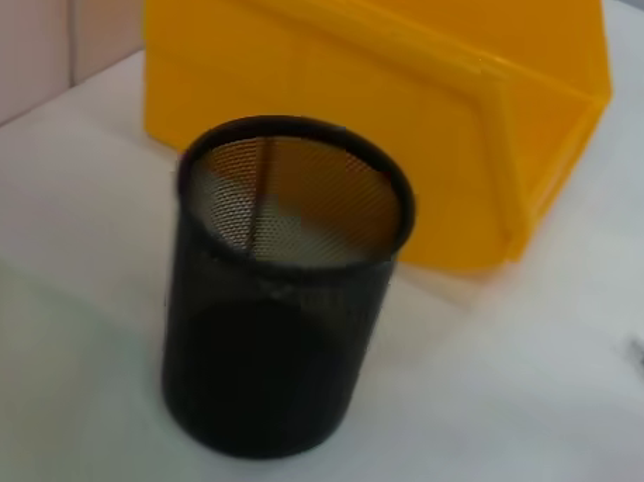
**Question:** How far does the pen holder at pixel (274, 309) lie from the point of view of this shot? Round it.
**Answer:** Measured from the camera, the pen holder at pixel (274, 309) is 28cm away.

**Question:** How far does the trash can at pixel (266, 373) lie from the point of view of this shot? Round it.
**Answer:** Measured from the camera, the trash can at pixel (266, 373) is 30cm away.

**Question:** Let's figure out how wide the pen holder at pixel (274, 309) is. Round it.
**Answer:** Edge to edge, the pen holder at pixel (274, 309) spans 7cm.

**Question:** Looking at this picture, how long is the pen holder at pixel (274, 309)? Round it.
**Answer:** In the real world, the longest dimension of the pen holder at pixel (274, 309) is about 13cm.

